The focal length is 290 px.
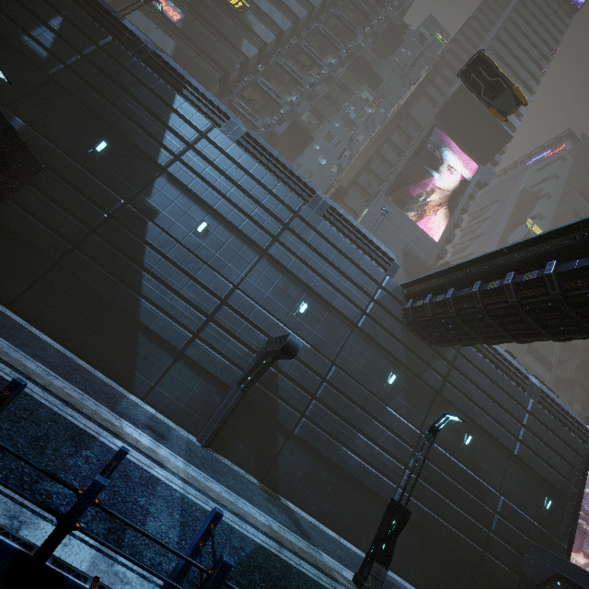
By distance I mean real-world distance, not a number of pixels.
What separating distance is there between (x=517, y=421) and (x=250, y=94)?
36557 mm

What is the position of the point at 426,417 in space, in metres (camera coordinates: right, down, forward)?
(7.03, 6.54, 15.69)

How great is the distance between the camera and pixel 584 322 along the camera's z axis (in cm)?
937

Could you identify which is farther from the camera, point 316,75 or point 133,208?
point 316,75

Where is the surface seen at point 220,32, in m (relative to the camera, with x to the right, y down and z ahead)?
(-7.02, -24.82, 27.92)

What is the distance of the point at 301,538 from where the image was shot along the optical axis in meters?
9.10

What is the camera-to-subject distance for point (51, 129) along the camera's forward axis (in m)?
12.6

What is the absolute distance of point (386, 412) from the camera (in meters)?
14.7

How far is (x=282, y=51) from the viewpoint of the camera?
1211 inches

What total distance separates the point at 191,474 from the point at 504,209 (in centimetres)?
7917

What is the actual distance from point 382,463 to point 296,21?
137 feet

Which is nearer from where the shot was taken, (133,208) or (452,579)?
(133,208)

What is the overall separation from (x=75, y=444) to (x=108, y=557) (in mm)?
2578

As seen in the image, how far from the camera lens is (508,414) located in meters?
17.5

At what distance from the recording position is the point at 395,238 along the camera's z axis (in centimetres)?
3142

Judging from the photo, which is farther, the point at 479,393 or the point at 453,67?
the point at 453,67

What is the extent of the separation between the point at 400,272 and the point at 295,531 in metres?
26.0

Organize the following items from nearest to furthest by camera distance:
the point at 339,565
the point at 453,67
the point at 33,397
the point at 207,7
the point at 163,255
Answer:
the point at 33,397 → the point at 339,565 → the point at 163,255 → the point at 207,7 → the point at 453,67

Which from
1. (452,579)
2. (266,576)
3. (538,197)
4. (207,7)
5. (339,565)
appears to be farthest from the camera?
(538,197)

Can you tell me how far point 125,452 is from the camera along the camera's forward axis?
117 inches

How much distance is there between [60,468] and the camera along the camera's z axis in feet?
14.7

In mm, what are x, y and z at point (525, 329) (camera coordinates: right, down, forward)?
(8811, 1349, 11211)

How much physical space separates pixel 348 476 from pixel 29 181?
18.5m
